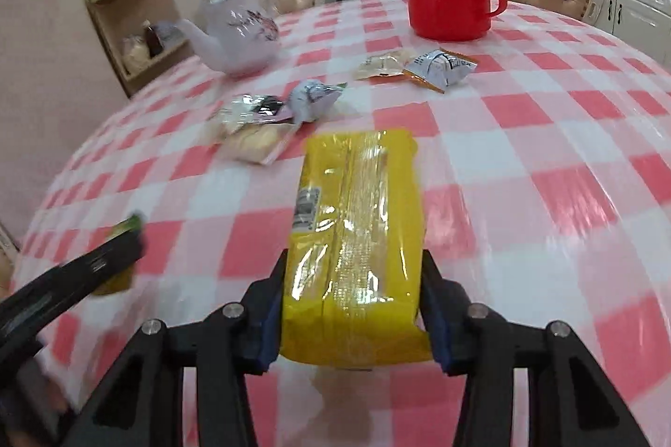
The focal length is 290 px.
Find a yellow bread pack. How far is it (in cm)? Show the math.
Location: (356, 241)
Opposite edges: (288, 253), (422, 246)
Size in the image = sqrt((422 - 288)^2 + (253 - 246)^2) = 134 px
True size: about 4.8 cm
Distance from the camera = focal length * true size / size in the image = 290 * 4.8 / 134 = 10.4 cm
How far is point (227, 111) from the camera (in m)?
0.259
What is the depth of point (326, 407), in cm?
10.6
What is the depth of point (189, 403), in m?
0.108
